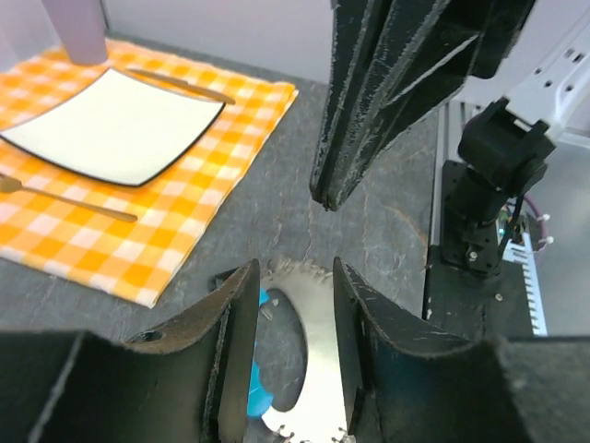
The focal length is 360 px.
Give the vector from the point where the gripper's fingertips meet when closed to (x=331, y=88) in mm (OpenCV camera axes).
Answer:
(12, -62, -34)

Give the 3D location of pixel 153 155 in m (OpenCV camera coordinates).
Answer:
(-0.192, -0.088, 0.472)

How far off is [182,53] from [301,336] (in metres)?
0.604

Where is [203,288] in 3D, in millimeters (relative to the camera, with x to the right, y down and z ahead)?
(-100, 67, 371)

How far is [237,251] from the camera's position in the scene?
40.6cm

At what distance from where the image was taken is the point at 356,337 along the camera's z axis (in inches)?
3.65

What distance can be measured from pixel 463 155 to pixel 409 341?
1.275 feet

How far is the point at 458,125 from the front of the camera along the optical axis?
634mm

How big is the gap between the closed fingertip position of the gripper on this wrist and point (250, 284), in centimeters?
3.5

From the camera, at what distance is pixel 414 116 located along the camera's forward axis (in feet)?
0.467

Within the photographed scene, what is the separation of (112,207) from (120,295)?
0.126m

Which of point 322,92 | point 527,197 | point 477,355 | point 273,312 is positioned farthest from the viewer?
point 322,92

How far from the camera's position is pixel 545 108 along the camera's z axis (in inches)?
13.81

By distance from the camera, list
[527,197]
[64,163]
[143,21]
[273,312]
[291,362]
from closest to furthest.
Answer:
[291,362] → [273,312] → [64,163] → [527,197] → [143,21]

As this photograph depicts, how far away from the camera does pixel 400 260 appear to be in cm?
42.3

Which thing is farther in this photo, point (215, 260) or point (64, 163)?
point (64, 163)

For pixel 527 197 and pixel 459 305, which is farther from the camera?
pixel 527 197

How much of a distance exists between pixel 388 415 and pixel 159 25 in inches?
33.63

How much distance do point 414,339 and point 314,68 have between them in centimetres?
70.2

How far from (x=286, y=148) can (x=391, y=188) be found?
6.44 inches

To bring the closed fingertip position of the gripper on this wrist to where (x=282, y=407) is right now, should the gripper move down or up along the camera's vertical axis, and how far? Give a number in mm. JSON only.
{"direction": "down", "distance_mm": 139}

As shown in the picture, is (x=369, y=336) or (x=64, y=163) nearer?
(x=369, y=336)

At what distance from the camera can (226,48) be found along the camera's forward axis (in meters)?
0.722

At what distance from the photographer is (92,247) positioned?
0.380 metres

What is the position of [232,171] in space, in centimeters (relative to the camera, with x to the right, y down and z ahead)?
(-9.0, -6.9, 48.2)

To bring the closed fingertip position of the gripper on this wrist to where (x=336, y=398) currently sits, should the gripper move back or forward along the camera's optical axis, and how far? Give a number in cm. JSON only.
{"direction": "forward", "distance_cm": 16.2}

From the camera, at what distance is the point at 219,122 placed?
55.0 centimetres
